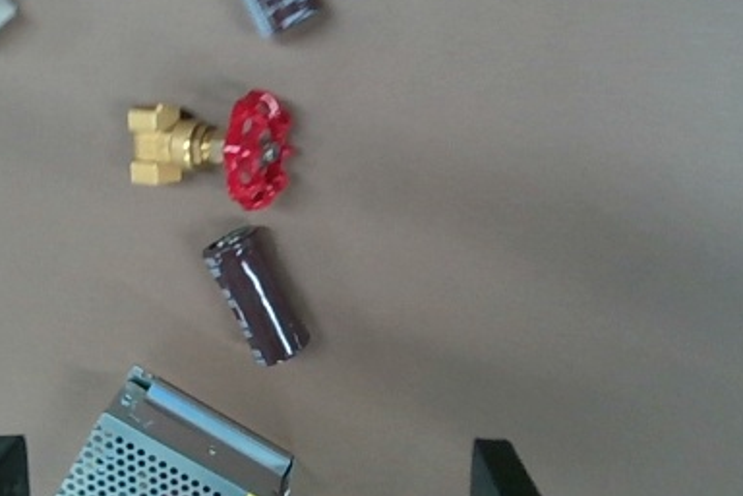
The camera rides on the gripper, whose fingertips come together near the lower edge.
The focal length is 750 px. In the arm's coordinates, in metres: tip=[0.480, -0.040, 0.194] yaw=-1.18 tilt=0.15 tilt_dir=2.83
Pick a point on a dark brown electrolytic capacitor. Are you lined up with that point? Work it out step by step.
Dark brown electrolytic capacitor: at (240, 264)
Going straight down, the gripper lands at: (317, 238)
Offset right in the image ≈ -0.034 m
Offset up in the image ≈ -0.007 m
Image right, in the arm's axes = (cos(yaw), sin(yaw)) = (cos(-1.18), sin(-1.18)) = (0.381, -0.925)
Image up, in the arm's axes = (-sin(yaw), cos(yaw)) = (0.925, 0.381)
Move = offset right · image right + offset up · image up = -0.034 · (0.381, -0.925) + (-0.007) · (0.925, 0.381) = (-0.019, 0.029) m
New position = tip + move = (0.480, -0.040) + (-0.019, 0.029) = (0.461, -0.011) m
Length of the move = √((-0.019)² + 0.029²) = 0.035 m
Lined up (within 0.02 m)? 0.035 ≥ 0.02, so no
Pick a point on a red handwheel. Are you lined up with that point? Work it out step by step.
Red handwheel: at (258, 148)
Going straight down, the gripper lands at: (317, 238)
Offset right in the image ≈ -0.022 m
Offset up in the image ≈ 0.049 m
Image right, in the arm's axes = (cos(yaw), sin(yaw)) = (cos(-1.18), sin(-1.18)) = (0.381, -0.925)
Image up, in the arm's axes = (-sin(yaw), cos(yaw)) = (0.925, 0.381)
Move = offset right · image right + offset up · image up = -0.022 · (0.381, -0.925) + 0.049 · (0.925, 0.381) = (0.037, 0.039) m
New position = tip + move = (0.480, -0.040) + (0.037, 0.039) = (0.517, -0.001) m
Length of the move = √(0.037² + 0.039²) = 0.054 m
Lined up (within 0.02 m)? 0.054 ≥ 0.02, so no
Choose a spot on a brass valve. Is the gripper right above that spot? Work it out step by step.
Brass valve: at (171, 144)
Going straight down, the gripper lands at: (317, 238)
Offset right in the image ≈ -0.063 m
Offset up in the image ≈ 0.050 m
Image right, in the arm's axes = (cos(yaw), sin(yaw)) = (cos(-1.18), sin(-1.18)) = (0.381, -0.925)
Image up, in the arm's axes = (-sin(yaw), cos(yaw)) = (0.925, 0.381)
Move = offset right · image right + offset up · image up = -0.063 · (0.381, -0.925) + 0.050 · (0.925, 0.381) = (0.022, 0.077) m
New position = tip + move = (0.480, -0.040) + (0.022, 0.077) = (0.502, 0.037) m
Length of the move = √(0.022² + 0.077²) = 0.080 m
Lined up (within 0.02 m)? 0.080 ≥ 0.02, so no
